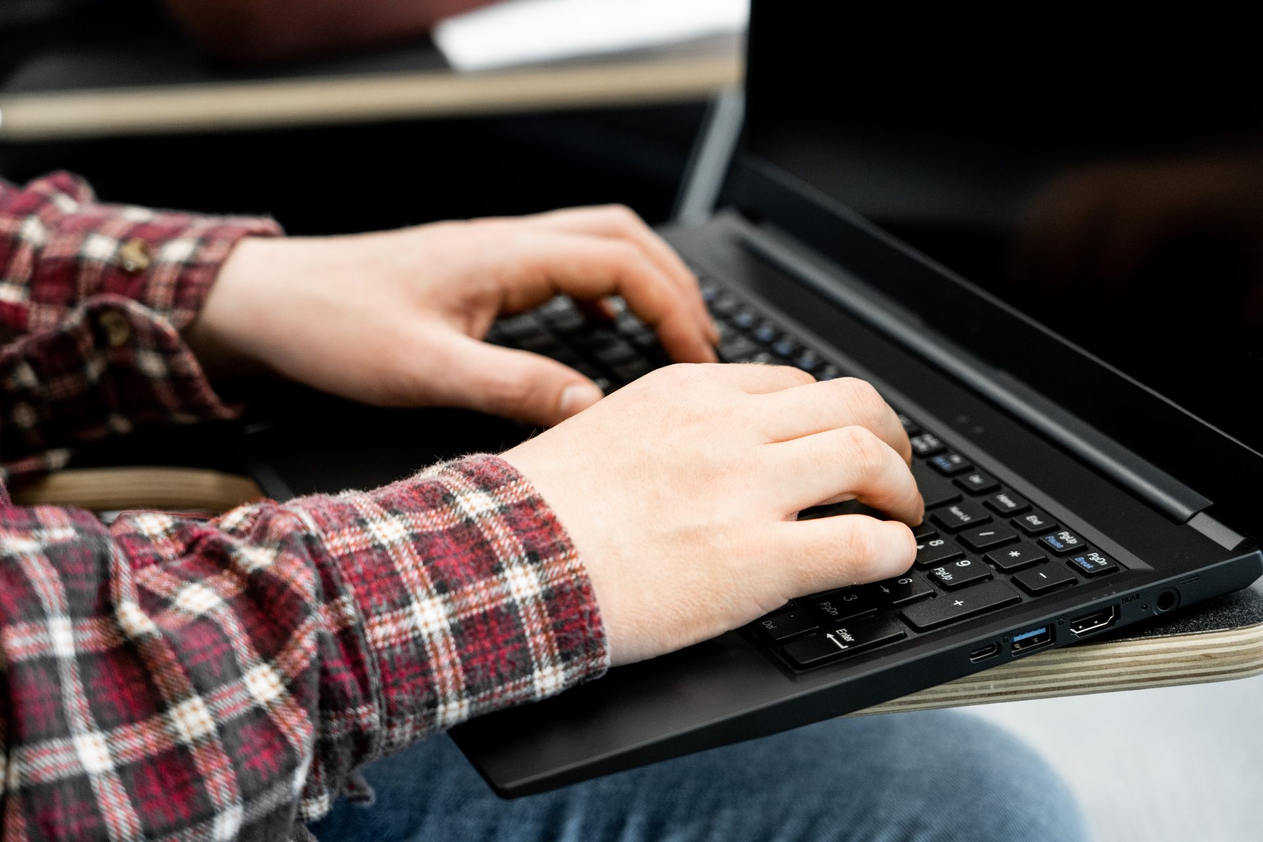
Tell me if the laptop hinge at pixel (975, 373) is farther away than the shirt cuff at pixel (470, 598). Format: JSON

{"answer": true}

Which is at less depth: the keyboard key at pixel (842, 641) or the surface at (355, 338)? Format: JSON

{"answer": "keyboard key at pixel (842, 641)"}

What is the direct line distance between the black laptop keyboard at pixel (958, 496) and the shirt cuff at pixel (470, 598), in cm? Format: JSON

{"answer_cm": 16.3}

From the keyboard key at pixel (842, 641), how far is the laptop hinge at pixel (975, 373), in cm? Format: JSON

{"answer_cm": 16.7}

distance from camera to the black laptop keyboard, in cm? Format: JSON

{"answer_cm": 54.0}

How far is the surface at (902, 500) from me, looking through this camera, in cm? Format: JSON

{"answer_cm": 51.1}

